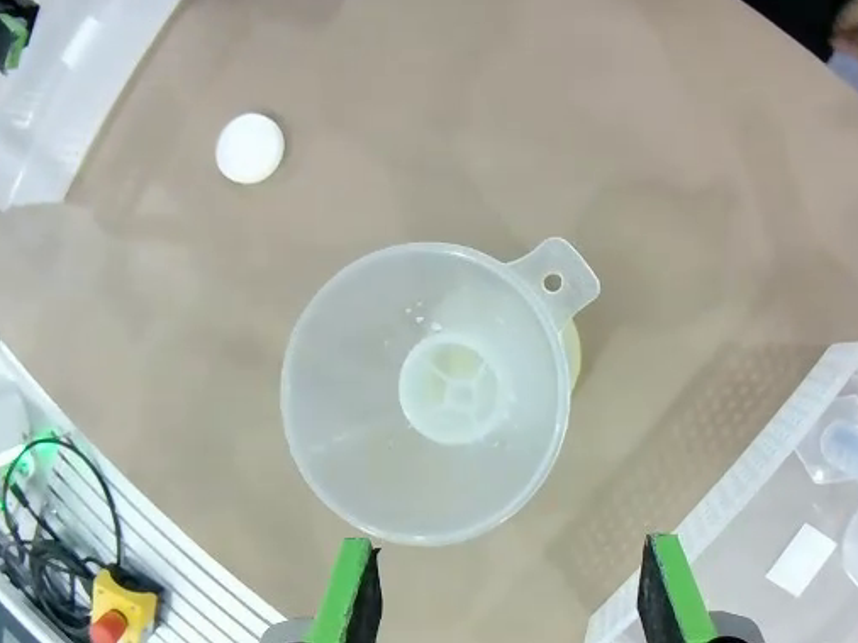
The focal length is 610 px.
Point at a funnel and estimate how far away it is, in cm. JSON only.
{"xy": [429, 394], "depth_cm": 25.1}
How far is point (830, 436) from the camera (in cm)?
37.5
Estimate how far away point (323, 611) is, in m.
0.11
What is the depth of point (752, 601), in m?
0.42
